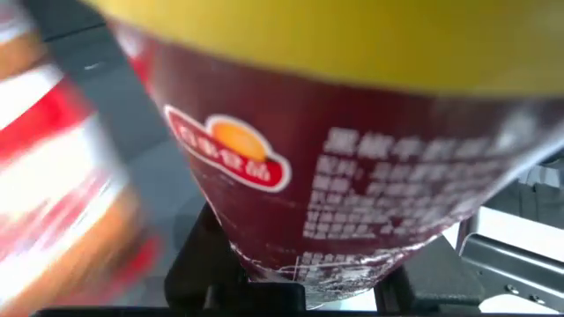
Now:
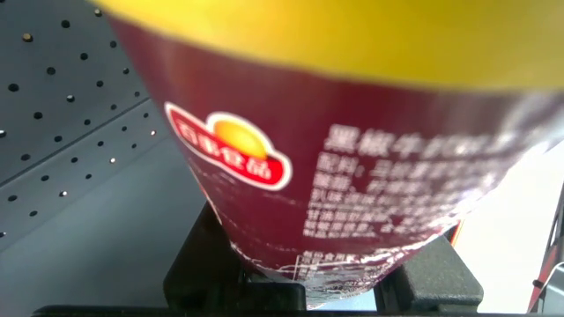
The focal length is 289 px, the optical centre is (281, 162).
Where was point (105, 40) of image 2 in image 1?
out of view
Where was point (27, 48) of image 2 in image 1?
out of view
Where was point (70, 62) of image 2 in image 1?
out of view
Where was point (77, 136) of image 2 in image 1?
[78, 24]
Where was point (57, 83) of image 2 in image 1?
out of view
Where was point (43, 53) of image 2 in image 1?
out of view
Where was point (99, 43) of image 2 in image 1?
out of view
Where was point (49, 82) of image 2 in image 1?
out of view
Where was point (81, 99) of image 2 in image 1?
out of view
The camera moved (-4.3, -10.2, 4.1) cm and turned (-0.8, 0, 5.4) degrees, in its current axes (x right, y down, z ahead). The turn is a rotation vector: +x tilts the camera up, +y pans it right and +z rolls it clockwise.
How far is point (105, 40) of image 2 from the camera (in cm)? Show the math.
In image 1: out of view, so can't triangulate
Depth by eye ~ 23.0 cm
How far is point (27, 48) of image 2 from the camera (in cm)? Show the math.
In image 1: out of view, so can't triangulate
Depth by eye ~ 19.6 cm
